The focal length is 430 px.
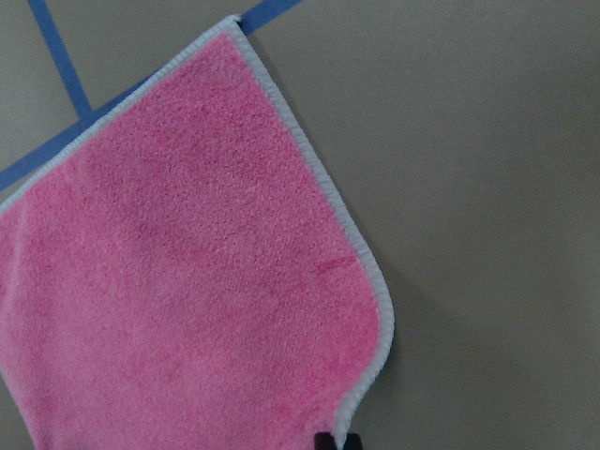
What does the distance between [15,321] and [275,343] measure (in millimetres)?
172

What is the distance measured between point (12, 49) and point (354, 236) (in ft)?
0.742

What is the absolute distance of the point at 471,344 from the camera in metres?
0.194

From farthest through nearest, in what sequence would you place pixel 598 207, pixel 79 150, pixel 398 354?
pixel 79 150 > pixel 398 354 > pixel 598 207

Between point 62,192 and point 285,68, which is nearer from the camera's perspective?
point 285,68

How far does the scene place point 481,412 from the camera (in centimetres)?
19.5

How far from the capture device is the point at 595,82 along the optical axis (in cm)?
17.2

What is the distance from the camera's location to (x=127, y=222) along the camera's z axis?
0.233 meters

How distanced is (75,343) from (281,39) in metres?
0.204

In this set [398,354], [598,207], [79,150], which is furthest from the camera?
[79,150]

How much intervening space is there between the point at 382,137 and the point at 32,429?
270 millimetres

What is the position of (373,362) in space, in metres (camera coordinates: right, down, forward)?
(0.033, 0.063, 0.196)

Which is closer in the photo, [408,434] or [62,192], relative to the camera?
[408,434]

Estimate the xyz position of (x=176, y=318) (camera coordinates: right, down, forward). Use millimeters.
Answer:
(-65, 50, 227)

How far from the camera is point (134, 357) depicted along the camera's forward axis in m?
0.238

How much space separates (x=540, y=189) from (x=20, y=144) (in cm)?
27.8

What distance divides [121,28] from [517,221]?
0.716ft

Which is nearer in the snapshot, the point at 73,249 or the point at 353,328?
the point at 353,328

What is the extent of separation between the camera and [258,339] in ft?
0.705

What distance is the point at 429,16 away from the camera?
0.187 m

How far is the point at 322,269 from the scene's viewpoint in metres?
0.205

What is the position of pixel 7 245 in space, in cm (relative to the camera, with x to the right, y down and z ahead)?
(-17.8, 1.3, 26.1)

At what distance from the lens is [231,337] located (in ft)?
0.717
